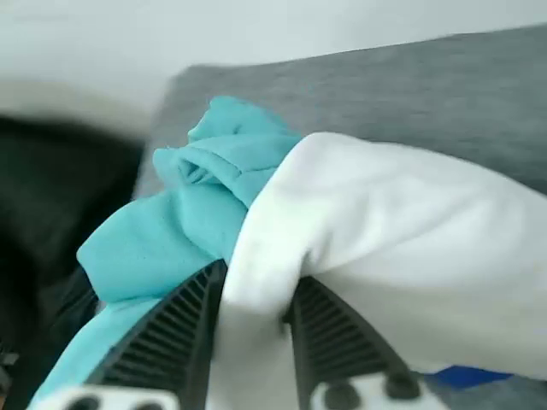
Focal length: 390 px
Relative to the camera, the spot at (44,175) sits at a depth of 24.6 inches.
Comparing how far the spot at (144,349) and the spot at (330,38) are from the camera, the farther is the spot at (330,38).
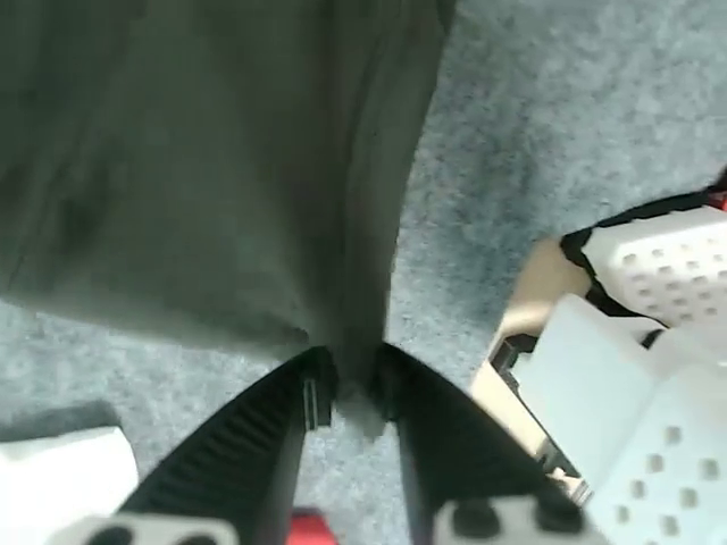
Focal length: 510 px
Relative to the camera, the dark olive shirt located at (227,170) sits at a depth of 5.6 inches.
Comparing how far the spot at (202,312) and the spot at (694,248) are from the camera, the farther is the spot at (694,248).
